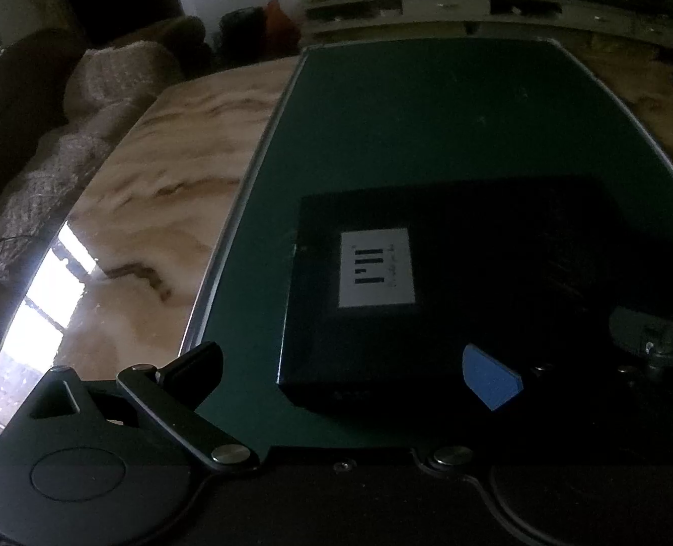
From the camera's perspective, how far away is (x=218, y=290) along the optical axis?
0.339 metres

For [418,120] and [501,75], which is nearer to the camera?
[418,120]

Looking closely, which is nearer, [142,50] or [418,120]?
[418,120]

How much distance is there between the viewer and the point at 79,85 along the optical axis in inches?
42.36

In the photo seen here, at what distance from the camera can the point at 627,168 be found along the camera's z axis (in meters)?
0.343

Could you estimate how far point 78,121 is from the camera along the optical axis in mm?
1060

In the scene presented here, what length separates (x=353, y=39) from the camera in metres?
1.651

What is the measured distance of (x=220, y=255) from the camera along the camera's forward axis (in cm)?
36.6

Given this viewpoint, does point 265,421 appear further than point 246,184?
No

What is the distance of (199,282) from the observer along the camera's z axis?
1.192 feet

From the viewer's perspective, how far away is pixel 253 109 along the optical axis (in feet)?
1.918

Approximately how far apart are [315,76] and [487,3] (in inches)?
57.95

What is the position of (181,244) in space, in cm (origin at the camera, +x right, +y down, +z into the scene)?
(-17.7, -3.2, 40.5)

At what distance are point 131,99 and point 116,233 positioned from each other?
884mm

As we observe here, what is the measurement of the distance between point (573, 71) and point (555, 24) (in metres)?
1.459

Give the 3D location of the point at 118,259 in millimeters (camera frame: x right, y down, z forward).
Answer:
(-273, -14, 414)

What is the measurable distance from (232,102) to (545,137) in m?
0.529

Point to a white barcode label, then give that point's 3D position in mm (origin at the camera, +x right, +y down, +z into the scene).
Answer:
[376,266], at (26, -4, 250)

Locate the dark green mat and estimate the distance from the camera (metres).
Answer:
[434, 122], 0.450 metres
